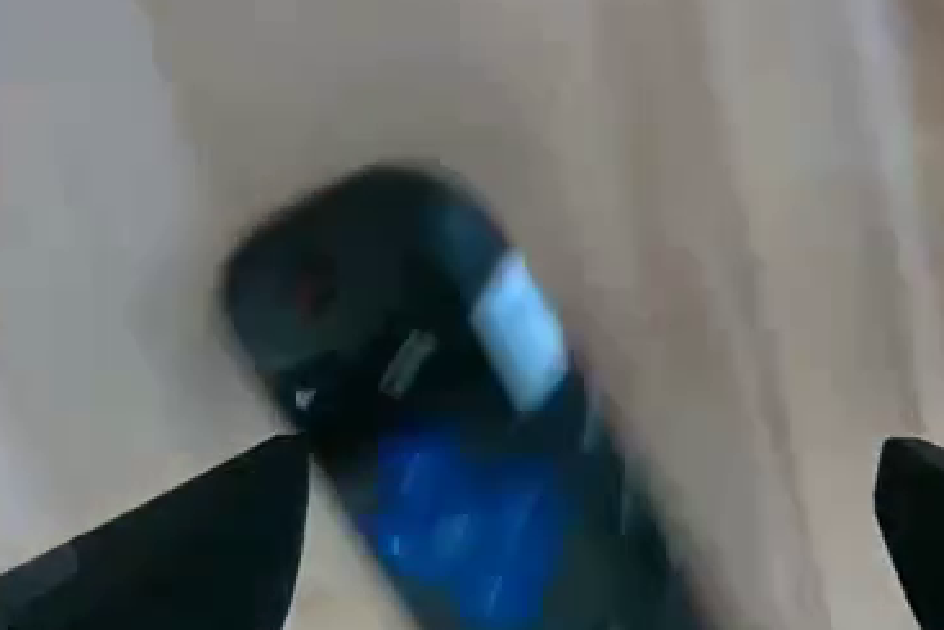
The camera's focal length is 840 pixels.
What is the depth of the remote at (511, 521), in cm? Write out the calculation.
Physical size ≈ 3.6 cm
Edge pixels: (397, 594), (623, 451)
Size in the image = sqrt((623 - 397)^2 + (594 - 451)^2) = 267 px
Depth = focal length * physical size / size in the image = 840 * 3.6 / 267 = 11.3 cm
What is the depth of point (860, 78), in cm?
11.0
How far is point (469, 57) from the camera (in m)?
0.111
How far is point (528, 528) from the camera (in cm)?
11.0
